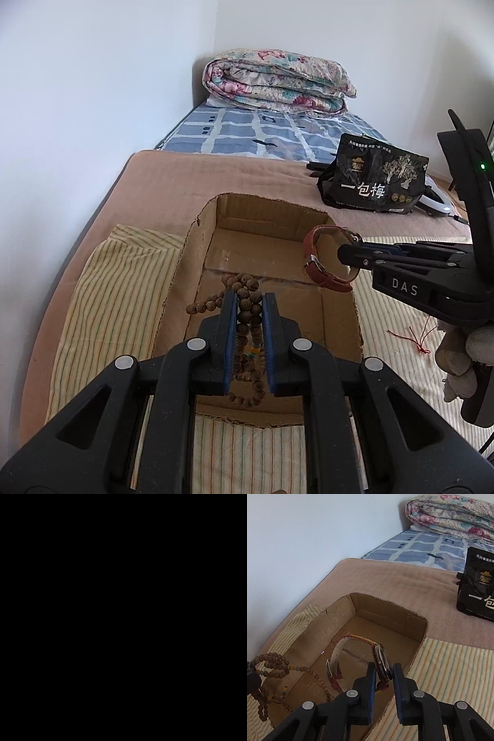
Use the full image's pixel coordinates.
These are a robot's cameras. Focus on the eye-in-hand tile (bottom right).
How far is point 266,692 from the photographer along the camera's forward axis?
6.27 inches

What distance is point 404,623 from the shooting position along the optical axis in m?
0.233

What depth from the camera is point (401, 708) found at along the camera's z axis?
6.6 cm

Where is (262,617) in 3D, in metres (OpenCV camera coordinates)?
(-0.310, -0.007, 0.322)

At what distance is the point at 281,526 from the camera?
0.285 metres

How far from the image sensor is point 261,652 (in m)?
0.302

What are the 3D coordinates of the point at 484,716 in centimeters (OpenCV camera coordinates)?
(16.8, 14.5, 12.2)

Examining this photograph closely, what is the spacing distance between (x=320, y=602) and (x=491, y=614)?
0.432 metres

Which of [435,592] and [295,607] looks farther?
[295,607]

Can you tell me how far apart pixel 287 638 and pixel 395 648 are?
260mm

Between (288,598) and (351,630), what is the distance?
0.257 meters

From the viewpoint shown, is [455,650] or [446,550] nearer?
[455,650]

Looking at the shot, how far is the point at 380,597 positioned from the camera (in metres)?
0.353

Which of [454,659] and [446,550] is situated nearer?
[454,659]

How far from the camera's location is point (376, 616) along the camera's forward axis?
0.891ft

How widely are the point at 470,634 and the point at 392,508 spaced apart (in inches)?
34.40

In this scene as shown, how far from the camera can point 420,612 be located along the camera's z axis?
29.5 cm
